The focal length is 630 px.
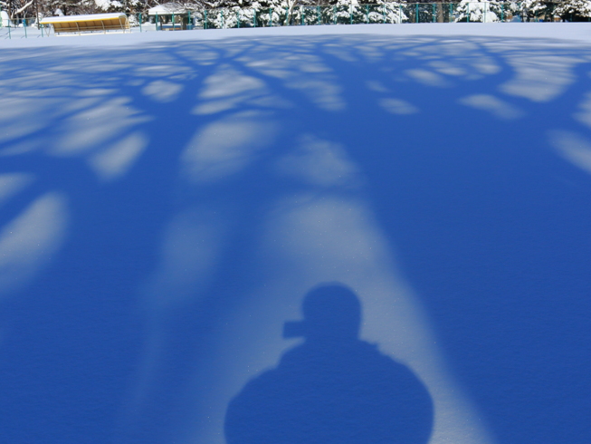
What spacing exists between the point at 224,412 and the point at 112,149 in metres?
3.76

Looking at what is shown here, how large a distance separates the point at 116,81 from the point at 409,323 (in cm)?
814

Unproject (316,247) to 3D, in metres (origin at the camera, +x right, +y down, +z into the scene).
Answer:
(0.11, 0.13, 3.26)

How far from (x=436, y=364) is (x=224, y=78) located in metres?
8.01

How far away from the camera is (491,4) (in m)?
38.2

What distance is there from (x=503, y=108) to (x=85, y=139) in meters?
4.15

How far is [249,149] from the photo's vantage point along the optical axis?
5225 mm

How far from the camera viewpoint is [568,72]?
9149mm

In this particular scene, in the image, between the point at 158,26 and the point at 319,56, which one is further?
the point at 158,26

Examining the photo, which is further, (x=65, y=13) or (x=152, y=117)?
(x=65, y=13)

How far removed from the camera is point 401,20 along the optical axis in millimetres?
38024

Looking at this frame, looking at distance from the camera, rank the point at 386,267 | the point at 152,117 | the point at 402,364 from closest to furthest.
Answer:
the point at 402,364 < the point at 386,267 < the point at 152,117

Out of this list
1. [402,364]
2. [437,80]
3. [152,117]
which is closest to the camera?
[402,364]

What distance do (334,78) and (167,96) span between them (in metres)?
2.67

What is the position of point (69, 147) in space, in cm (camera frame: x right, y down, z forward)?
(-193, -64, 535)

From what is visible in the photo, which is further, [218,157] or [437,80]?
[437,80]

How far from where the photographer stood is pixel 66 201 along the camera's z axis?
4.02 meters

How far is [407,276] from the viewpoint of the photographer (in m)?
2.92

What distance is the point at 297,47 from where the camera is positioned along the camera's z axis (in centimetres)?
1634

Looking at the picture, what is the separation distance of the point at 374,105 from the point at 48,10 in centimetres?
6197

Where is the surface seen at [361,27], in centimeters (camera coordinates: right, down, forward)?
(315, -928, 3035)

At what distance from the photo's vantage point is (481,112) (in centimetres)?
637

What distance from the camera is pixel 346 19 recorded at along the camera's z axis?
3879 centimetres
